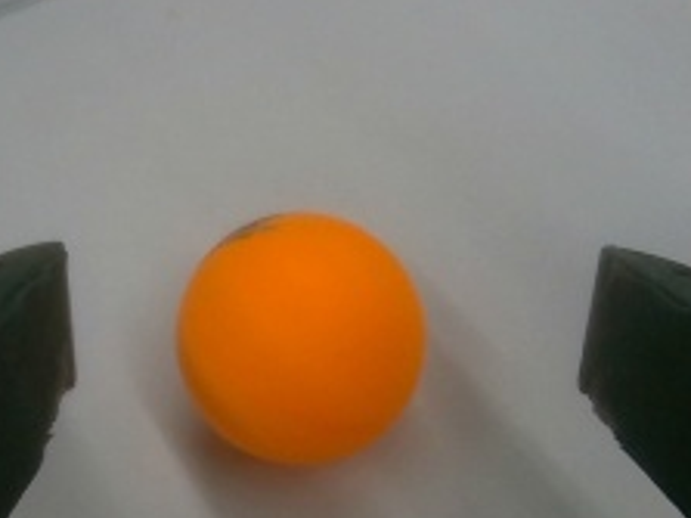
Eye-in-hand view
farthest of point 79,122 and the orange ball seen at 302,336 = point 79,122
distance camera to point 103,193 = 153 mm
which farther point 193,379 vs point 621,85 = point 621,85
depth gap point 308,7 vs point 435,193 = 34 mm
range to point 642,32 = 200 mm
